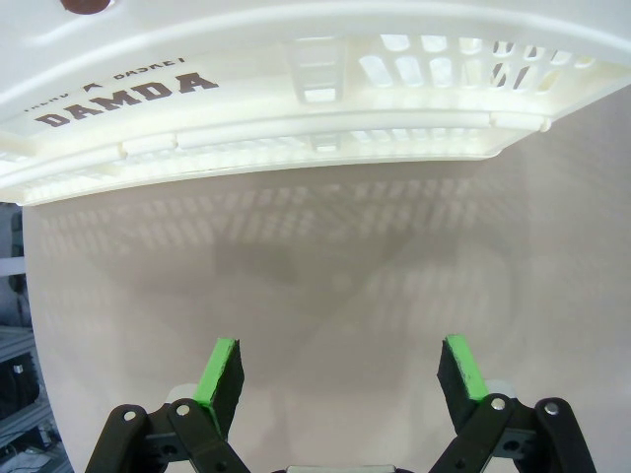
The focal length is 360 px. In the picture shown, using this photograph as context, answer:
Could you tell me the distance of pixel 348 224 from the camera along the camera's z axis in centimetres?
22.4

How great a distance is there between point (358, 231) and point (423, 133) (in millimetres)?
79

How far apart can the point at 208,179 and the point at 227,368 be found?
0.483 feet

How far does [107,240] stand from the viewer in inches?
9.21

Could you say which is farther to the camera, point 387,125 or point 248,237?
point 248,237

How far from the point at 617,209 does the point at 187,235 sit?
32.8cm

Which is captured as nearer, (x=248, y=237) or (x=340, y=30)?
(x=340, y=30)

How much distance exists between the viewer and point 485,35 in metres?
0.064

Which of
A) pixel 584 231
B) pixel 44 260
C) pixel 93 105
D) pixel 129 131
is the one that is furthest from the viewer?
pixel 44 260

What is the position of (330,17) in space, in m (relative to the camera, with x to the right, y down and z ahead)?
(0.003, -0.045, 0.061)

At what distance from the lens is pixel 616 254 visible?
0.693 feet

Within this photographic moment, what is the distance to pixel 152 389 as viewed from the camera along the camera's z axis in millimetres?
235

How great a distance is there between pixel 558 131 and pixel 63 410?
0.473m

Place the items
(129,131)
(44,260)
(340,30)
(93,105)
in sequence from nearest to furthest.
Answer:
(340,30)
(93,105)
(129,131)
(44,260)

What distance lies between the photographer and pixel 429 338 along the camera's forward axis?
22.2 cm

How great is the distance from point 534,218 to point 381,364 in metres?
0.146

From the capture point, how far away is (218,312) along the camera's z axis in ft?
0.754

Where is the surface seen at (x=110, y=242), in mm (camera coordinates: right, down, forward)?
(-150, 0, 234)

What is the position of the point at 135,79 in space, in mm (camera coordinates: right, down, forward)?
(-56, -51, 94)

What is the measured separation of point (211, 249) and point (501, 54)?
0.199 metres

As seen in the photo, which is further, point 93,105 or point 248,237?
point 248,237

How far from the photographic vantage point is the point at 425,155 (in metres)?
0.206

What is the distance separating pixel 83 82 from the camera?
0.237ft
